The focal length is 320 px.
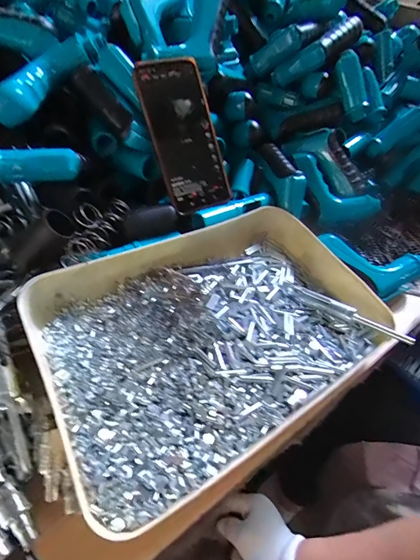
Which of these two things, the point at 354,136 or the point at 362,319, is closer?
the point at 362,319

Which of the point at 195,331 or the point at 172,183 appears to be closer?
the point at 195,331

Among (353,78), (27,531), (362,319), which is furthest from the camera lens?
(353,78)

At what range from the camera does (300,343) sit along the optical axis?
31.7 cm

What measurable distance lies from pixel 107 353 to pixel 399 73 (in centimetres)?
63.4

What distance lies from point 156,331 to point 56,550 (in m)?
0.181

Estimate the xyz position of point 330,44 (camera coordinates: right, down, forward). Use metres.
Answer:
(0.166, -0.323, 0.439)

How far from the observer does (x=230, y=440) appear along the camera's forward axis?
25.4cm

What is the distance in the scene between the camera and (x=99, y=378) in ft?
0.911

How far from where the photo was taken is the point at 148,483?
0.747 feet

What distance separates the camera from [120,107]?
35.7 centimetres

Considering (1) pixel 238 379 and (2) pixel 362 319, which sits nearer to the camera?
(1) pixel 238 379

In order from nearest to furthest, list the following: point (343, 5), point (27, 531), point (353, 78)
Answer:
point (27, 531)
point (353, 78)
point (343, 5)

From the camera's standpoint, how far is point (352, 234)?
465 mm

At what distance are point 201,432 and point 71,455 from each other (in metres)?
0.098

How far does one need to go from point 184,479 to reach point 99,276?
203mm

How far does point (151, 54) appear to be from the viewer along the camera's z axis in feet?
1.174

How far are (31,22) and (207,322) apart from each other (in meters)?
0.385

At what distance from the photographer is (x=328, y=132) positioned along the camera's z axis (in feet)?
1.474

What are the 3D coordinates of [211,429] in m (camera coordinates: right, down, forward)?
(0.001, 0.121, 0.261)

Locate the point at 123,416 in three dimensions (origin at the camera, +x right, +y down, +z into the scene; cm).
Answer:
(-6.9, 10.9, 25.7)

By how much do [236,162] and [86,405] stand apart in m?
0.369

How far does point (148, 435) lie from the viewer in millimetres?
250
